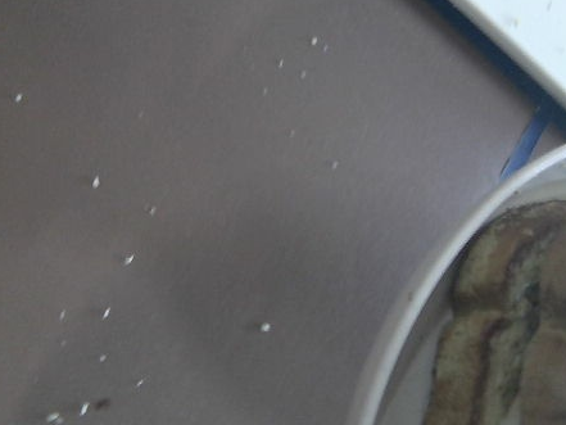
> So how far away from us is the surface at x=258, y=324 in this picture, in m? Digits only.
0.231
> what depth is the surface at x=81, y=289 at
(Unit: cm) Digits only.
20.3
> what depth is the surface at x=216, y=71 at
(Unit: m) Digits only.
0.210
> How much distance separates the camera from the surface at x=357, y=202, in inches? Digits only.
9.4
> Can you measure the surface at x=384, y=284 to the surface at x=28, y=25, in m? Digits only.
0.164
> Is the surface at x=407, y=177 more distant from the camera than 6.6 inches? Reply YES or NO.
YES
